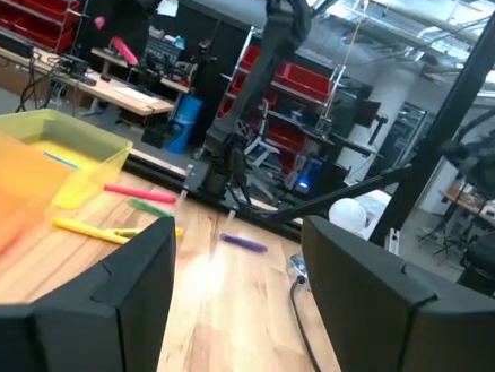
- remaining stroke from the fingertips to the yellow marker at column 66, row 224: 12.8 in
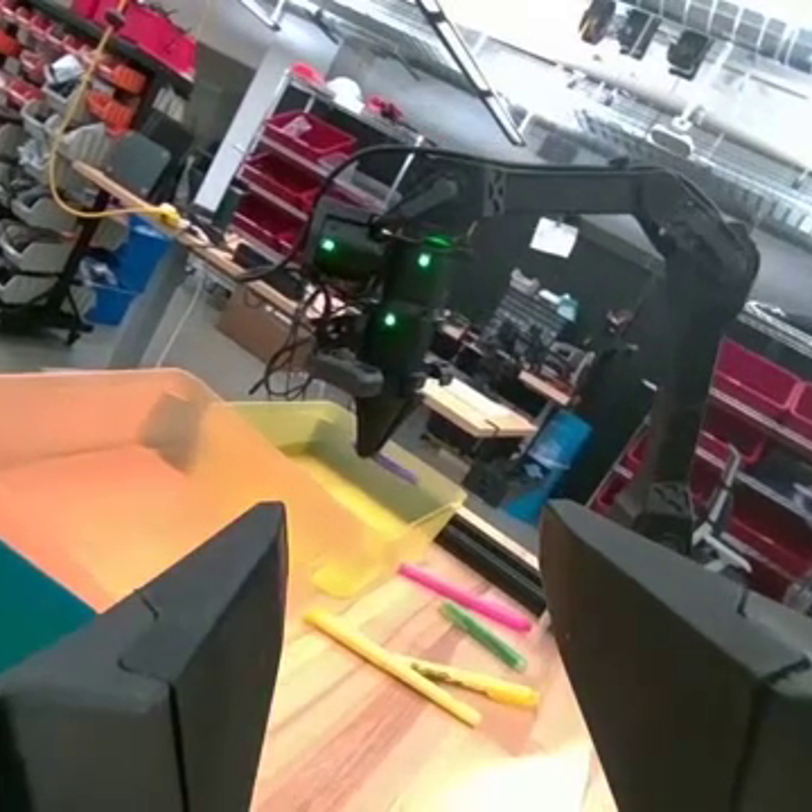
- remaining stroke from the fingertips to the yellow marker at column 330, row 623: 12.9 in
